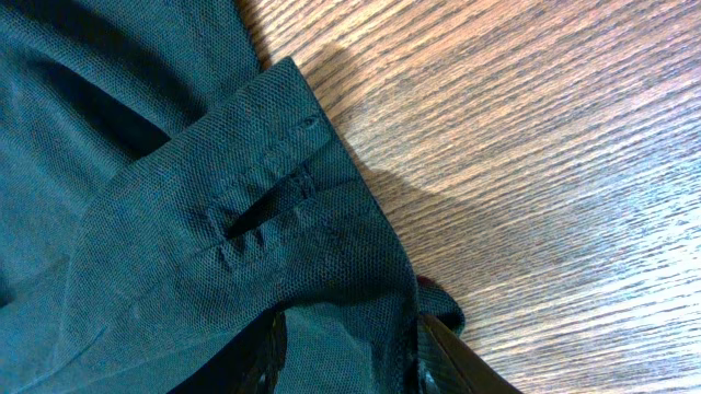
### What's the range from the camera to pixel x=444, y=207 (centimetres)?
The depth is 10.4 cm.

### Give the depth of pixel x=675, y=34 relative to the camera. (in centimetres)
Somewhere near 8.2 cm.

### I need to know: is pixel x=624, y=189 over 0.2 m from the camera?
No

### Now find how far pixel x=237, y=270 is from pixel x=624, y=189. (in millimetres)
The distance is about 111 mm.

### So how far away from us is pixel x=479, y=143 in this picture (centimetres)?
Roughly 9.8 cm.

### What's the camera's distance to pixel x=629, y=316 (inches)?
It's 3.8 in away.

